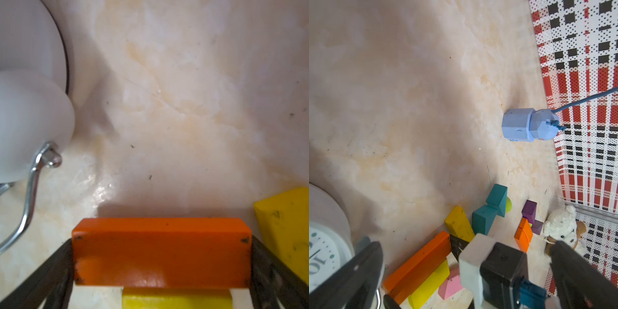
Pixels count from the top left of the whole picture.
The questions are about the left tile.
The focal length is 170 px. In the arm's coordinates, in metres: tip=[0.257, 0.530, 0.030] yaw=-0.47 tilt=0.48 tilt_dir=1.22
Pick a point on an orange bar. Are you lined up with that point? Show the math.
Orange bar: at (160, 257)
Where the gripper would land: (154, 251)
Offset right in the image ≈ 0.003 m
Offset up in the image ≈ 0.003 m
Image right, in the arm's axes = (cos(yaw), sin(yaw)) = (cos(-0.47), sin(-0.47)) = (0.892, -0.453)
Image up, in the arm's axes = (-sin(yaw), cos(yaw)) = (0.453, 0.892)
Move = offset right * image right + offset up * image up = 0.003 * (0.892, -0.453) + 0.003 * (0.453, 0.892) = (0.004, 0.001) m
Goal = tip + move = (0.257, 0.530) + (0.004, 0.001) = (0.261, 0.531) m
Length of the move = sqrt(0.004^2 + 0.001^2) = 0.004 m
Lined up (within 0.02 m)? 0.004 < 0.02, so yes
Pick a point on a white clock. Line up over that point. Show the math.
White clock: at (0, 120)
Where the gripper would land: (154, 251)
Offset right in the image ≈ -0.050 m
Offset up in the image ≈ 0.060 m
Image right, in the arm's axes = (cos(yaw), sin(yaw)) = (cos(-0.47), sin(-0.47)) = (0.892, -0.453)
Image up, in the arm's axes = (-sin(yaw), cos(yaw)) = (0.453, 0.892)
Move = offset right * image right + offset up * image up = -0.050 * (0.892, -0.453) + 0.060 * (0.453, 0.892) = (-0.017, 0.076) m
Goal = tip + move = (0.257, 0.530) + (-0.017, 0.076) = (0.240, 0.606) m
Length of the move = sqrt((-0.017)^2 + 0.076^2) = 0.078 m
Already lined up (within 0.02 m)? 0.078 >= 0.02, so no
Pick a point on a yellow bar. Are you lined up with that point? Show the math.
Yellow bar: at (299, 241)
Where the gripper would land: (154, 251)
Offset right in the image ≈ 0.074 m
Offset up in the image ≈ 0.009 m
Image right, in the arm's axes = (cos(yaw), sin(yaw)) = (cos(-0.47), sin(-0.47)) = (0.892, -0.453)
Image up, in the arm's axes = (-sin(yaw), cos(yaw)) = (0.453, 0.892)
Move = offset right * image right + offset up * image up = 0.074 * (0.892, -0.453) + 0.009 * (0.453, 0.892) = (0.070, -0.025) m
Goal = tip + move = (0.257, 0.530) + (0.070, -0.025) = (0.327, 0.505) m
Length of the move = sqrt(0.070^2 + (-0.025)^2) = 0.074 m
Lined up (within 0.02 m)? 0.074 >= 0.02, so no
